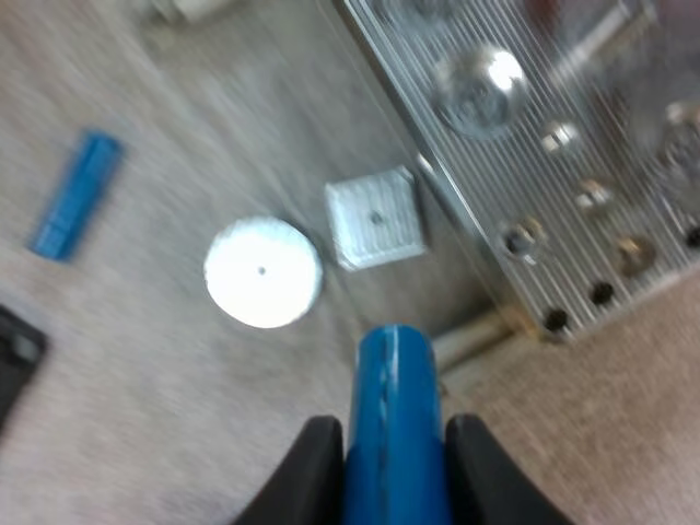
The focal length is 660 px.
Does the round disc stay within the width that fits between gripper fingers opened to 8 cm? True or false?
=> true
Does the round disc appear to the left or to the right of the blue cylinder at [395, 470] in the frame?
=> left
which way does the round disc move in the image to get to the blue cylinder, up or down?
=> down
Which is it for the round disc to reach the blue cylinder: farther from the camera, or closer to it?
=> closer
